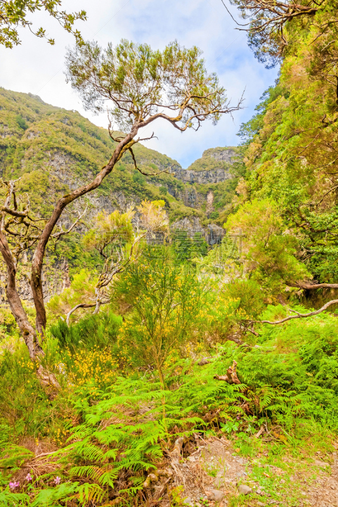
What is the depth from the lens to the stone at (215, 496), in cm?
140.7
